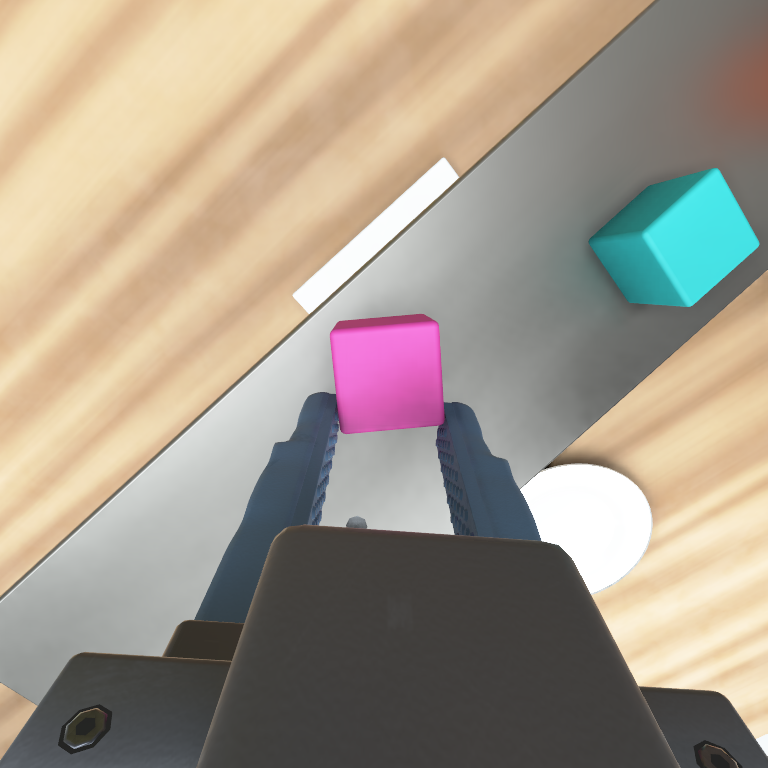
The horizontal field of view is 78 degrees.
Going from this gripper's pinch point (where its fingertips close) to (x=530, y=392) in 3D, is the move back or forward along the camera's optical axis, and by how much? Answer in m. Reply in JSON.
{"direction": "forward", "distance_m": 0.051}

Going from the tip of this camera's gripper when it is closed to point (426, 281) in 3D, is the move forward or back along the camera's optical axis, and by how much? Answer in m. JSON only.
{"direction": "forward", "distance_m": 0.032}

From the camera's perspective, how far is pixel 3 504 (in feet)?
1.256

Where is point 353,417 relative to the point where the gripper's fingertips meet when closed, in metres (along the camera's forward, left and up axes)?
(-0.019, 0.011, 0.002)

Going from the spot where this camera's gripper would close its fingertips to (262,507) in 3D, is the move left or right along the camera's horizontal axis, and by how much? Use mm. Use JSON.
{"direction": "left", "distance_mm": 28}

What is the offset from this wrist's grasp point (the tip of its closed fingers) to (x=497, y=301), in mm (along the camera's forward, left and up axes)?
(39, -48, 49)

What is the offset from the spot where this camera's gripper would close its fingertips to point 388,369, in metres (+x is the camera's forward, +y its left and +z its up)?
(-0.021, 0.000, 0.017)

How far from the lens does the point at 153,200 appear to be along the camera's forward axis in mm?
299

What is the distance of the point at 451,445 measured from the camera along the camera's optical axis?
139mm

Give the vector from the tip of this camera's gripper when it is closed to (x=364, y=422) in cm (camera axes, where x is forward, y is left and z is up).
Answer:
(-1.8, 0.8, 0.0)

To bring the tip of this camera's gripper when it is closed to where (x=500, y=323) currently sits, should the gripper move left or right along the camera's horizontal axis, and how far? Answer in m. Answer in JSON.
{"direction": "right", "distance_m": 0.050}

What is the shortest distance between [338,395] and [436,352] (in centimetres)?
3.3

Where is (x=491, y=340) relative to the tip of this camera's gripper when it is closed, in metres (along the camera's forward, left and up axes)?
(0.043, -0.046, 0.032)

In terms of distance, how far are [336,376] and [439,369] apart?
1.27 inches

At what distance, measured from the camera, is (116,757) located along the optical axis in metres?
0.047

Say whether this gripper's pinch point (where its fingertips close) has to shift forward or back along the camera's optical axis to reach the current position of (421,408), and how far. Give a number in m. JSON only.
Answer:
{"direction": "back", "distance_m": 0.018}

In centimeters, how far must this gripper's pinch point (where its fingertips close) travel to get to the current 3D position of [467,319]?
6.6

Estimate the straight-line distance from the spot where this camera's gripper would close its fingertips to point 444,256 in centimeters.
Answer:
7.7

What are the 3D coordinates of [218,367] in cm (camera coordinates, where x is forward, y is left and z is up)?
(33.9, 11.9, 1.2)

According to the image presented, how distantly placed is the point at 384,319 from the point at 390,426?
1.51 inches
